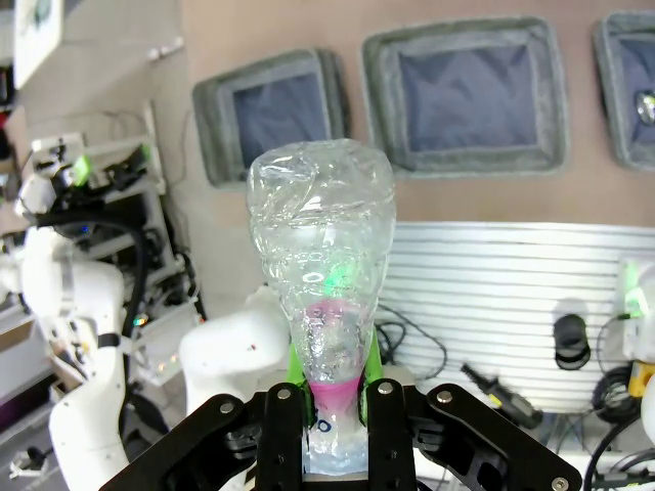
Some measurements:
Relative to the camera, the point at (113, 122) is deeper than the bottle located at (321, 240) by 216.1 cm.
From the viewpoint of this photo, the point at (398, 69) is 54.1 cm away.
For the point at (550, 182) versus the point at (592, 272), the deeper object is the point at (592, 272).
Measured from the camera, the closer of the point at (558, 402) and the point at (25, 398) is the point at (558, 402).
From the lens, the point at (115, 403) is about 48.3 cm away.
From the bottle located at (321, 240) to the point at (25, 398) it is 529.4 cm.
